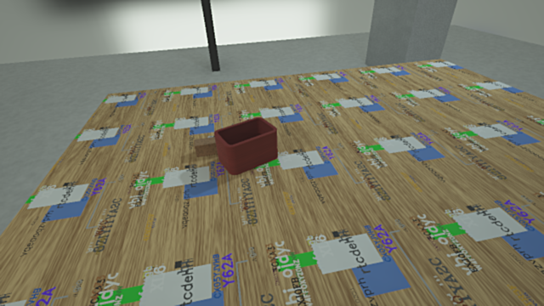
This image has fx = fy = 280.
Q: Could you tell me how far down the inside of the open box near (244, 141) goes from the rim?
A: roughly 4.9 cm
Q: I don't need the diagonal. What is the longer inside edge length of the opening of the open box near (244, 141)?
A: roughly 8.2 cm
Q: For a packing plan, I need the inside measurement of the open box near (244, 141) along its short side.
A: roughly 5.2 cm
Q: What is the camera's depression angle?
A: roughly 34 degrees
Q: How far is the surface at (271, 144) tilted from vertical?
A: roughly 0 degrees
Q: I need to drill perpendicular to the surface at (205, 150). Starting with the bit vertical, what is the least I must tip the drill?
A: roughly 90 degrees
